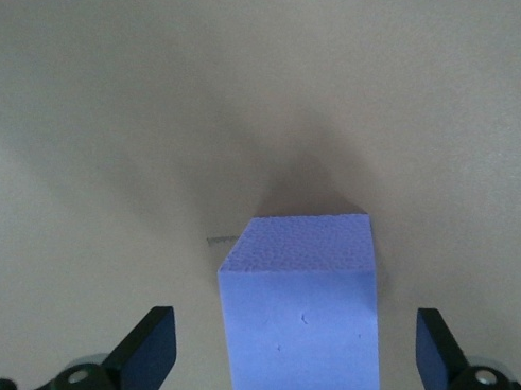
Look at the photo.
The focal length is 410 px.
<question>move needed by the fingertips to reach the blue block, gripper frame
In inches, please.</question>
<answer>0.1 in right, 0.9 in up, 0.6 in back</answer>
